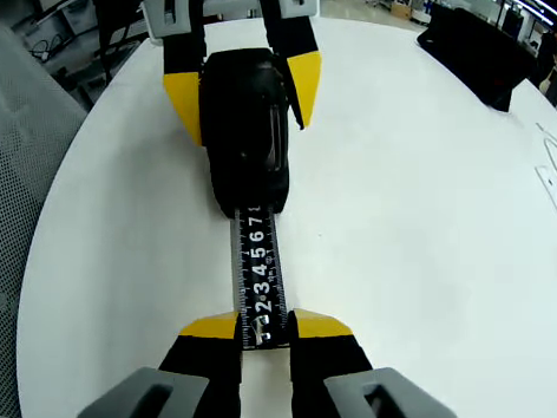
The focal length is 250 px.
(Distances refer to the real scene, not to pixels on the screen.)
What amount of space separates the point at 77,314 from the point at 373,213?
213 millimetres

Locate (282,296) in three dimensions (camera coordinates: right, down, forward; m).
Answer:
(0.003, 0.045, 0.124)

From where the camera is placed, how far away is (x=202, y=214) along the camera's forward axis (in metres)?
0.160

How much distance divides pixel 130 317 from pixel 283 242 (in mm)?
105

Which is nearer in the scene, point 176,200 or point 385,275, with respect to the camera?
point 385,275

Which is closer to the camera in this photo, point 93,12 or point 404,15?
point 93,12

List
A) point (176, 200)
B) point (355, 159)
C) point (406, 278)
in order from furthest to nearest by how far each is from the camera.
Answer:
1. point (355, 159)
2. point (176, 200)
3. point (406, 278)

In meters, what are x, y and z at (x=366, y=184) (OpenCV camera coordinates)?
(0.065, -0.017, 0.175)

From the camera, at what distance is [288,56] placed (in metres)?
0.120

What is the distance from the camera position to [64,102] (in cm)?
20.1

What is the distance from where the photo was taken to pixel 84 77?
953 millimetres

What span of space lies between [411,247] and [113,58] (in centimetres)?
153.6

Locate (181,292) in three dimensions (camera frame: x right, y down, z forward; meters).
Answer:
(-0.055, 0.049, 0.131)

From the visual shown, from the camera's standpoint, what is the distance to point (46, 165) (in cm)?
18.5

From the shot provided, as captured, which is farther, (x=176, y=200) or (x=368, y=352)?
(x=176, y=200)

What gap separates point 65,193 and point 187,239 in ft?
0.459

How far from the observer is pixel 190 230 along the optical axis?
0.501ft

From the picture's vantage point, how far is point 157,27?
0.098 m

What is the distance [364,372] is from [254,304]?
72 mm

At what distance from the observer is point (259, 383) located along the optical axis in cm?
10.7

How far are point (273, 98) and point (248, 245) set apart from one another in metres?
0.078

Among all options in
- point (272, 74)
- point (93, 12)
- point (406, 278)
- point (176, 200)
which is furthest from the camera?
point (93, 12)

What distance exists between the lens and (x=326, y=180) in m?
0.176
